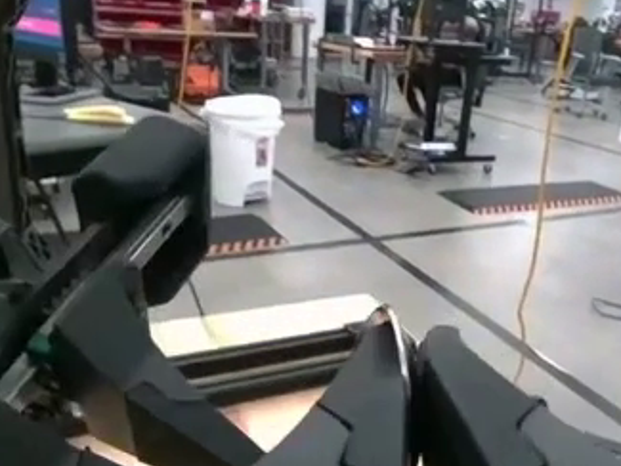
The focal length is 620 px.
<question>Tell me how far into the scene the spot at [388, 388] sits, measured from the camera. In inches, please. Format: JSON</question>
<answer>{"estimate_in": 3.1}</answer>
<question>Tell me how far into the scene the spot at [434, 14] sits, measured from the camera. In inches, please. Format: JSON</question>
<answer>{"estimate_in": 185.0}</answer>
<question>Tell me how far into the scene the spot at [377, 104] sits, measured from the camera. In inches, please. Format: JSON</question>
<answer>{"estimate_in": 199.3}</answer>
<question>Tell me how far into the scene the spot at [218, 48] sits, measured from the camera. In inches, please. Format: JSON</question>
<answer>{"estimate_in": 202.3}</answer>
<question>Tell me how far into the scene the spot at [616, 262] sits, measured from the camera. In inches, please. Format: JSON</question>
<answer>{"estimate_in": 130.3}</answer>
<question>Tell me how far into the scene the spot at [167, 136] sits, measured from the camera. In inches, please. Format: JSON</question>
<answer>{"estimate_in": 7.7}</answer>
